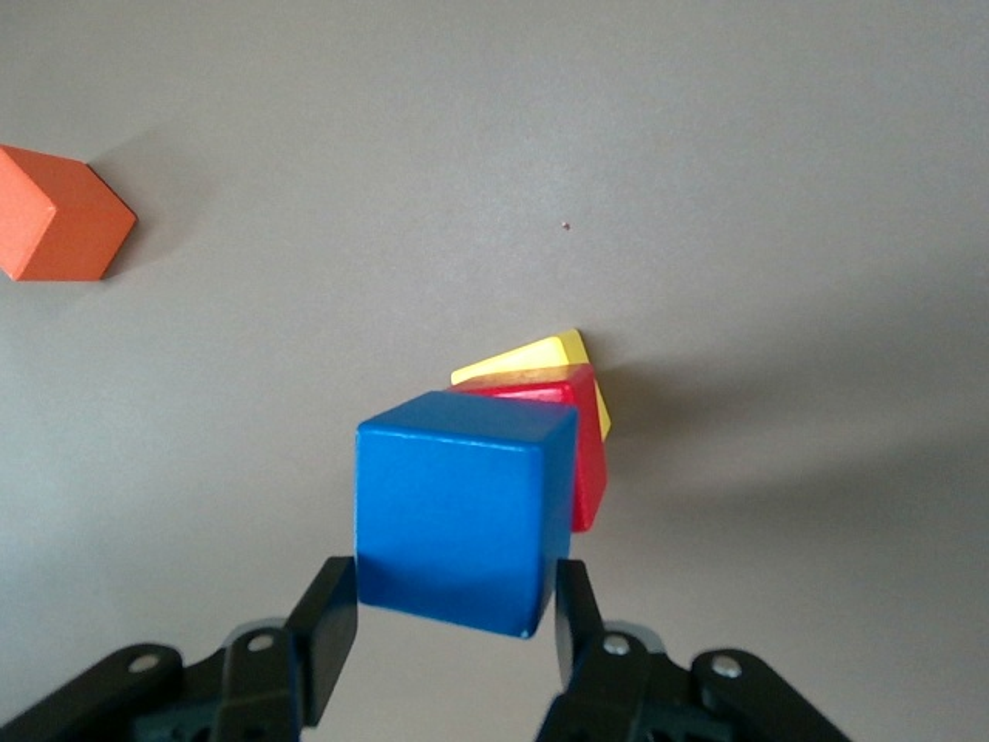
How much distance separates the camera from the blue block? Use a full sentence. The blue block appears at a camera distance of 0.151 m.
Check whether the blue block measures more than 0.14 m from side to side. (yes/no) No.
